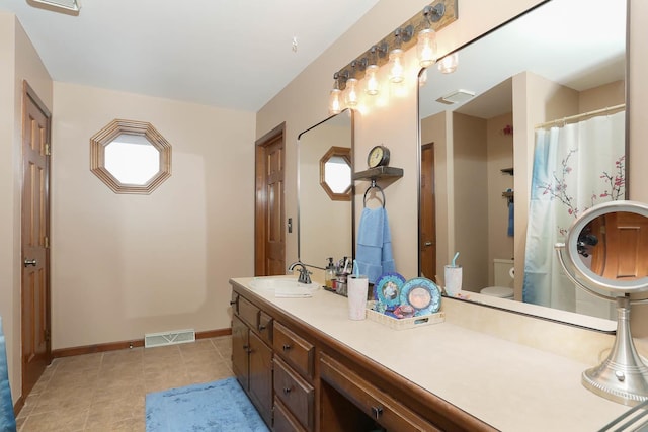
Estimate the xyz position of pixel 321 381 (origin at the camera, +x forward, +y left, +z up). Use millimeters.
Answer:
(1435, 10, -677)

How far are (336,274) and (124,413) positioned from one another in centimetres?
168

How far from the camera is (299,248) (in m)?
3.08

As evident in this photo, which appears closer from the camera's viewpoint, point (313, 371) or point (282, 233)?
point (313, 371)

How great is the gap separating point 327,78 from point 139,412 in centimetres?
267

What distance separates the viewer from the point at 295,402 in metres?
1.62

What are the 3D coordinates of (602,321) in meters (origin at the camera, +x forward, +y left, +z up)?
(1.08, -0.86, -0.32)

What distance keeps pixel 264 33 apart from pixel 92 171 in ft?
7.39

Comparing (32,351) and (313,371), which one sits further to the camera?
(32,351)

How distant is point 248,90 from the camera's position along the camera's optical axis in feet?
11.6

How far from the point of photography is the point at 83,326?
3.41m

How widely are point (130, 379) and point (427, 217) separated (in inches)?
106

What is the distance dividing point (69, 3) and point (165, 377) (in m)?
2.71

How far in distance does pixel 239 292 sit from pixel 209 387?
2.66 feet

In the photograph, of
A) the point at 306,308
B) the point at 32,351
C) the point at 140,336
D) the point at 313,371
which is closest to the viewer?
the point at 313,371

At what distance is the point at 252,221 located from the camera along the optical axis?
4199 millimetres

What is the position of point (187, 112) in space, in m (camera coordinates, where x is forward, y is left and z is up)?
(3.88, 1.50, 1.14)

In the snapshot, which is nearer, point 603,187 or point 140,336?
point 603,187

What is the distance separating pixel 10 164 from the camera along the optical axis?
2.27 metres

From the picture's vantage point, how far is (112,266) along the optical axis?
353 centimetres

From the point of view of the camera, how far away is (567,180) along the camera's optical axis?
1.18 meters

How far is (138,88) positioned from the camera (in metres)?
3.47

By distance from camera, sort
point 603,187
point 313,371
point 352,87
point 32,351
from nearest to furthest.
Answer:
point 603,187 < point 313,371 < point 352,87 < point 32,351
